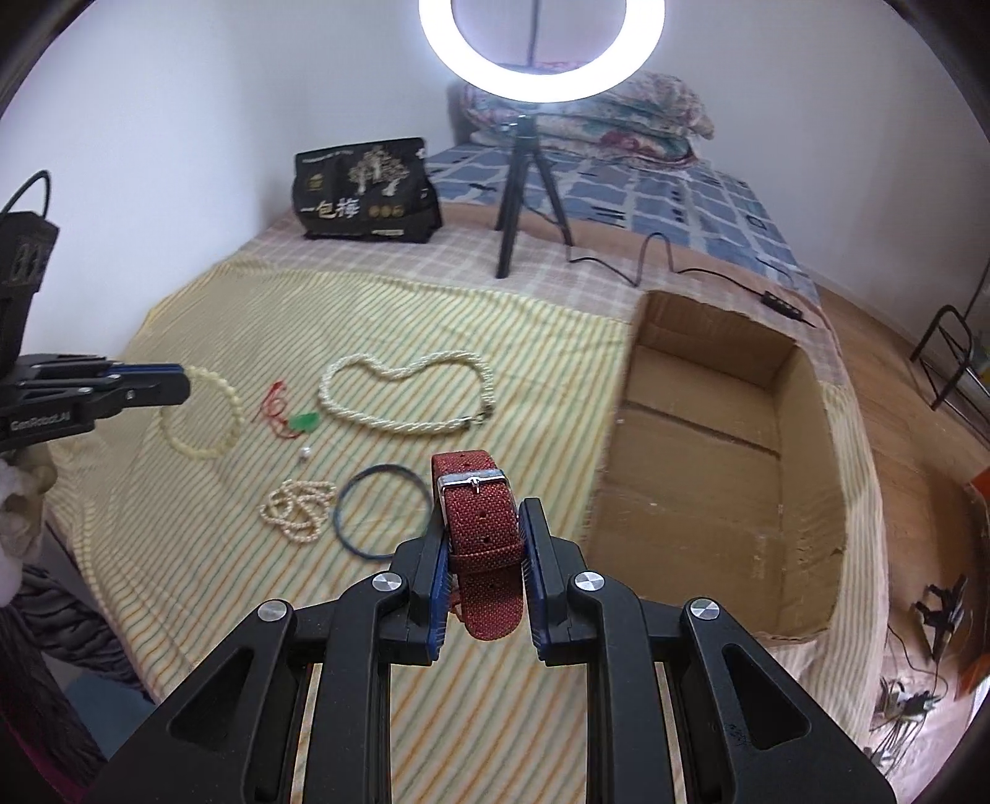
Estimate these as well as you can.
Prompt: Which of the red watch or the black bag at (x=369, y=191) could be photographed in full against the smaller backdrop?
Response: the red watch

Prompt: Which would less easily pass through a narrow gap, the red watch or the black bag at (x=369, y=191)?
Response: the black bag

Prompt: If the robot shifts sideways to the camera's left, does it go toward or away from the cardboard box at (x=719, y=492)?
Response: away from

